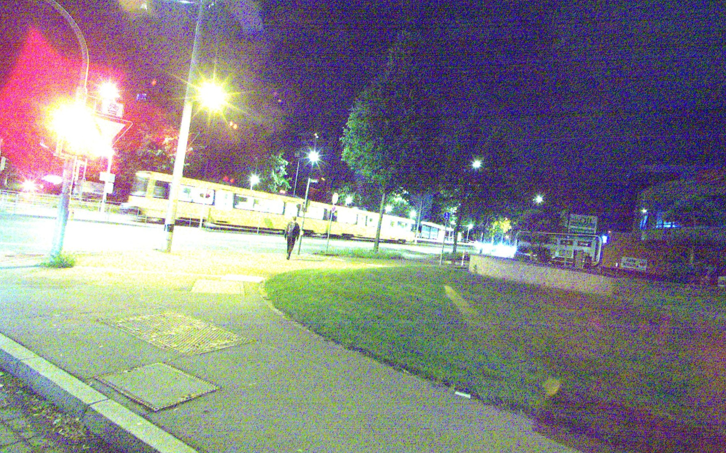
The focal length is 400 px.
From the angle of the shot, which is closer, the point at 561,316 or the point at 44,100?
the point at 561,316

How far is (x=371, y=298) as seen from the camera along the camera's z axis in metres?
6.71

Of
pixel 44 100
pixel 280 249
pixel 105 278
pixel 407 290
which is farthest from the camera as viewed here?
pixel 44 100

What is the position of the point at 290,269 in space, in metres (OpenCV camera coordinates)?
(-2.20, 1.27, 12.07)

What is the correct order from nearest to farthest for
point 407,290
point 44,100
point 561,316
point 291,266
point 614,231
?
point 561,316 < point 407,290 < point 291,266 < point 44,100 < point 614,231

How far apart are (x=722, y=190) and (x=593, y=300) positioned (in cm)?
4787

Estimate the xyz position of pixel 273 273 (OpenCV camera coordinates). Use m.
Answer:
(-2.43, 1.23, 10.77)

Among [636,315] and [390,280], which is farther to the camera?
[390,280]

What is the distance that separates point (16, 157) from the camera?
47.4 meters

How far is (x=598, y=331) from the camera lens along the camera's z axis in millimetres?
5309

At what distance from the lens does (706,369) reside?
14.6 feet

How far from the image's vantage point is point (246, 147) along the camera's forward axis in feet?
187

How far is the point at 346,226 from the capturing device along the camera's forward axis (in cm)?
4407

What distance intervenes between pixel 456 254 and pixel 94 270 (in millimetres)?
29601

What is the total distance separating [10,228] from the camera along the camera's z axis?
1524cm

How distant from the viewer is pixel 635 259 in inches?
2154

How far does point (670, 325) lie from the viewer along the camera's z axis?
5.70 meters

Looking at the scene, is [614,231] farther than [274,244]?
Yes

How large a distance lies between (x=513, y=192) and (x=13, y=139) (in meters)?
52.9

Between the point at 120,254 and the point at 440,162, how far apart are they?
17.4 metres

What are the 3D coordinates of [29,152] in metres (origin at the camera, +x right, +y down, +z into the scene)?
(-35.20, -7.48, 42.49)

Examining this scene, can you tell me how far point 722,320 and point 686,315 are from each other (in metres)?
0.60

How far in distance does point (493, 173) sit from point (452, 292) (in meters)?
34.0
